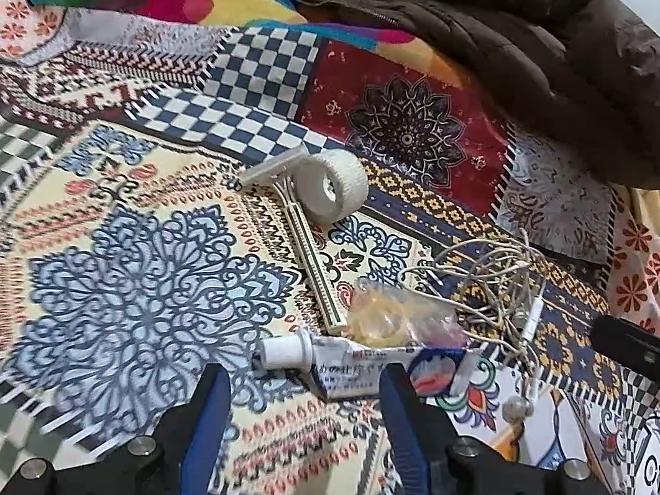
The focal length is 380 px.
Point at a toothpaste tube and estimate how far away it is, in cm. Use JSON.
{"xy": [341, 369], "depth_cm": 15.8}
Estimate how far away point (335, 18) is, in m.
0.365
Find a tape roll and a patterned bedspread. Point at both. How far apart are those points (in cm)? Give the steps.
Tape roll: pixel (330, 181), depth: about 19.1 cm
Patterned bedspread: pixel (37, 243), depth: about 15.7 cm
Difference in the image plane: about 15.1 cm
Depth difference = 19.1 - 15.7 = 3.4 cm
Distance = sqrt(difference in the image plane^2 + depth difference^2) = sqrt(15.1^2 + 3.4^2) = 15.5 cm
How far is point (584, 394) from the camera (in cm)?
20.6
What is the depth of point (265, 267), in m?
0.187
